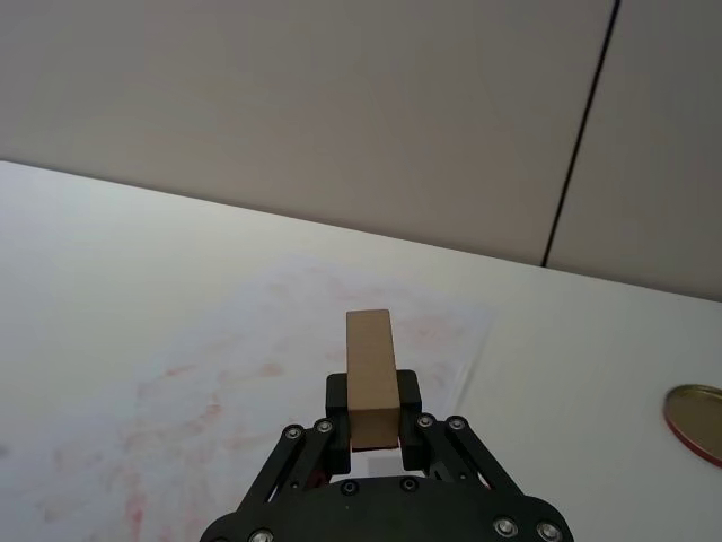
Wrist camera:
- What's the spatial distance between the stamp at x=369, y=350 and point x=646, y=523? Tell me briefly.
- Somewhere around 18.5 centimetres.
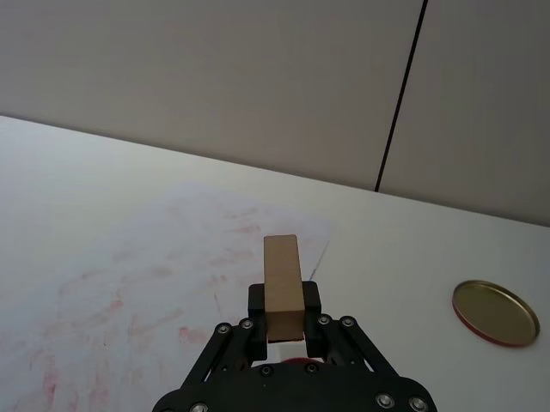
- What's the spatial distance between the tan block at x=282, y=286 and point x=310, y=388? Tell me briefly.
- Somewhere around 6.3 centimetres.
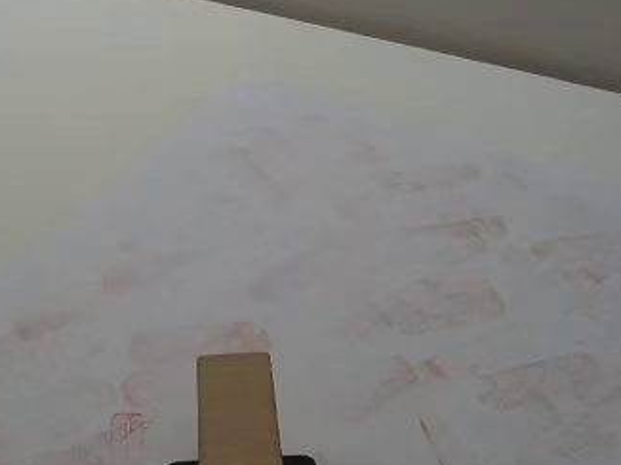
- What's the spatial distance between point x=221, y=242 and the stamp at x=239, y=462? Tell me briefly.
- Somewhere around 11.0 centimetres.
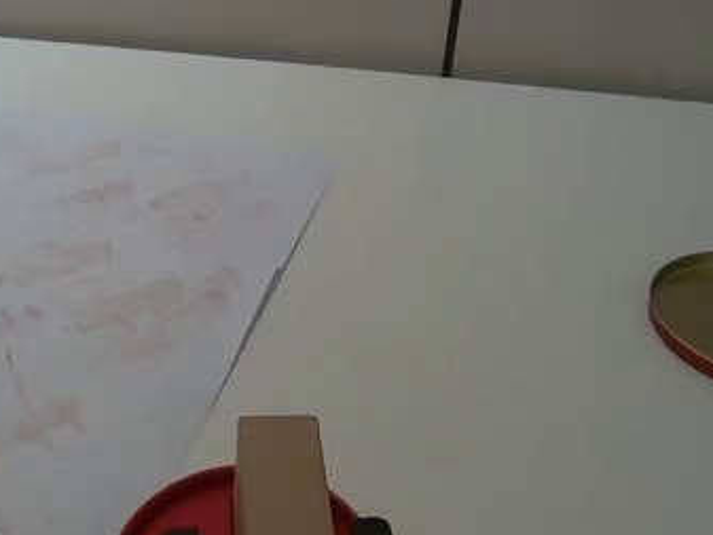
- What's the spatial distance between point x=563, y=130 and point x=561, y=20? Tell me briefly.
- Somewhere around 5.6 centimetres.
